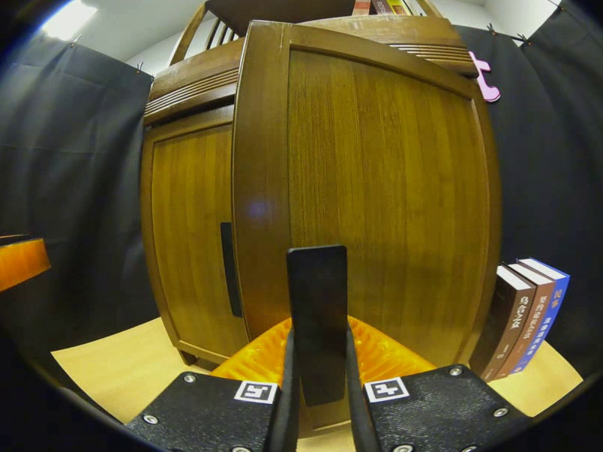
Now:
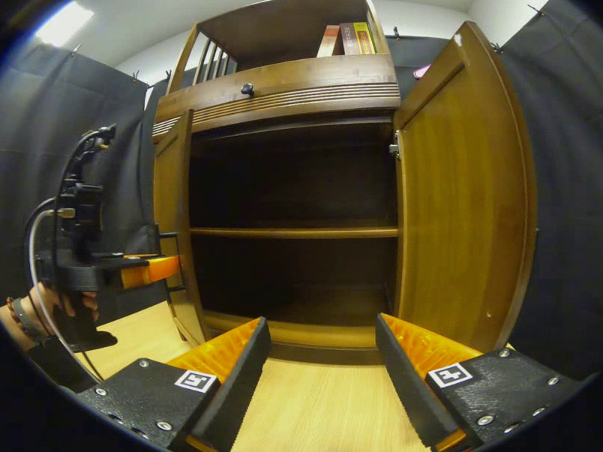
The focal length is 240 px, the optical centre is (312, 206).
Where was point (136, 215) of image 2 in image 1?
[137, 216]
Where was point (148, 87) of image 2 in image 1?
[152, 78]
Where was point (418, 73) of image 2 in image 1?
hidden
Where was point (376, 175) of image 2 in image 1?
hidden
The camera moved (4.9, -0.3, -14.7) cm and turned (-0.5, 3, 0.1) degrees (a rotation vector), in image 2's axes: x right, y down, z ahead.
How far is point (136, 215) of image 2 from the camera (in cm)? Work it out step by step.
In image 1: (137, 216)
Lens distortion: too large to triangulate
Depth by eye ~ 108.1 cm
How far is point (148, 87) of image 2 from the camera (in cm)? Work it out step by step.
In image 1: (152, 78)
Lens distortion: too large to triangulate
Depth by eye ~ 108.9 cm
